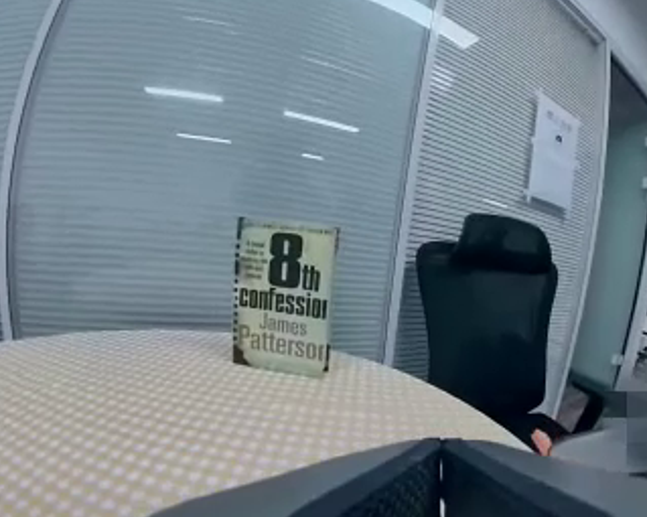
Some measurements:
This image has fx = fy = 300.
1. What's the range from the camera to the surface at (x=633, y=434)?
The distance from the camera to the surface at (x=633, y=434) is 9.8 centimeters.
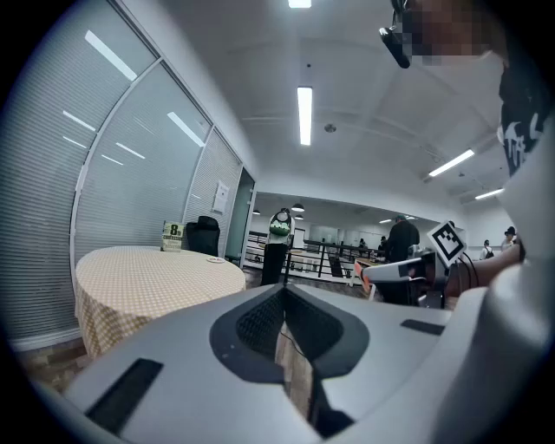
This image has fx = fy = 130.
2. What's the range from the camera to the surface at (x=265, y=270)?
The distance from the camera to the surface at (x=265, y=270) is 199.5 centimeters.
